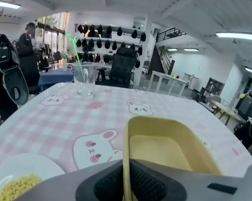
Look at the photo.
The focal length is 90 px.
- Along the viewing direction, how far away is the spot at (194, 62)?
- 4.40m
- Along the viewing direction, how far away is the spot at (121, 83)?
- 1.86m
- Along the viewing direction, how far away is the spot at (105, 153)?
- 0.13m
- Along the viewing direction, how far away is the spot at (148, 62)?
- 4.86m
- Along the viewing direction, how far away is the spot at (103, 146)?
- 0.15m
- Along the viewing direction, how far away is the spot at (159, 59)?
- 6.31m
